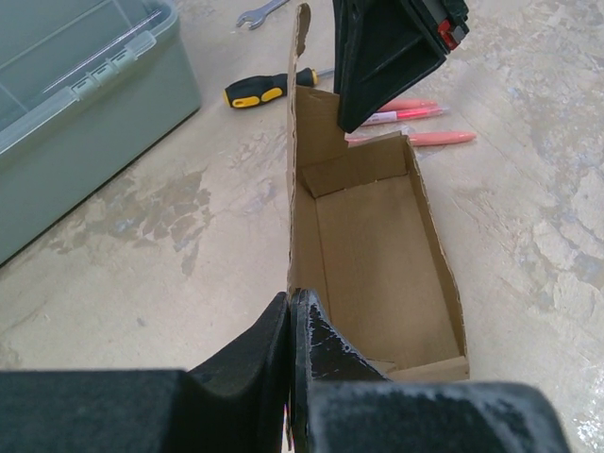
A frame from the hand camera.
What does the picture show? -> A dark gripper holds the edge of an open cardboard box on a worn, mottled surface, with a lidded plastic bin, a screwdriver, a wrench and pink pens nearby.
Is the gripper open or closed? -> Closed on the cardboard's edge
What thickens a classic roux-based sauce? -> Flour cooked in fat
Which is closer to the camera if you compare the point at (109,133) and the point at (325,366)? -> the point at (325,366)
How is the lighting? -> Fairly even and soft
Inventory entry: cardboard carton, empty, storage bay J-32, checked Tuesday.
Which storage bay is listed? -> J-32
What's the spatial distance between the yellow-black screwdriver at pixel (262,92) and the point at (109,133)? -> 157 mm
